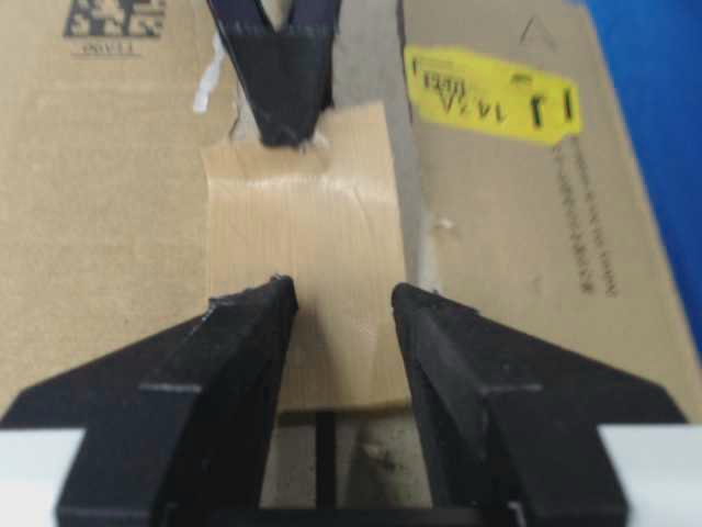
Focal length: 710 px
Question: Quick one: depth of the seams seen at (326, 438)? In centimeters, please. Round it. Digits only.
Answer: 16

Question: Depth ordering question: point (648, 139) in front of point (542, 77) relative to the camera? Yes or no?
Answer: no

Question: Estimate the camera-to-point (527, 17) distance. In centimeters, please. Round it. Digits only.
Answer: 25

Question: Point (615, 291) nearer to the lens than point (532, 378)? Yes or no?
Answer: no

